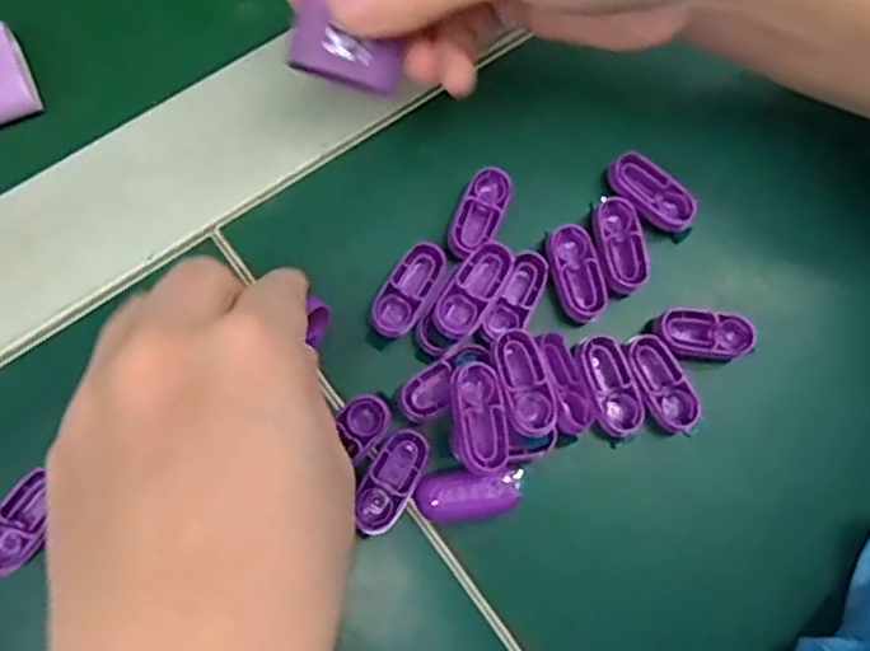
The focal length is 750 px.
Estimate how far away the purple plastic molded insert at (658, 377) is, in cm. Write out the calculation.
Endpoints: (638, 335), (687, 433)
True size ≈ 3.6 cm
Size in the image = √((687 − 638)² + (433 − 335)²) = 110 px
Depth = focal length × true size / size in the image = 750 × 3.6 / 110 = 24.5 cm
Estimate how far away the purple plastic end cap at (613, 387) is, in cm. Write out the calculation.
Endpoints: (595, 336), (628, 437)
True size ≈ 3.5 cm
Size in the image = √((628 − 595)² + (437 − 336)²) = 106 px
Depth = focal length × true size / size in the image = 750 × 3.5 / 106 = 24.8 cm
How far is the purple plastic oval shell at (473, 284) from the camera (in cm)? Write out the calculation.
Endpoints: (502, 244), (442, 336)
True size ≈ 3.6 cm
Size in the image = √((502 − 442)² + (336 − 244)²) = 110 px
Depth = focal length × true size / size in the image = 750 × 3.6 / 110 = 24.5 cm
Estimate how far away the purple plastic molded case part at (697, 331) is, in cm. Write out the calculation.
Endpoints: (652, 329), (756, 340)
True size ≈ 3.6 cm
Size in the image = √((756 − 652)² + (340 − 329)²) = 105 px
Depth = focal length × true size / size in the image = 750 × 3.6 / 105 = 25.7 cm
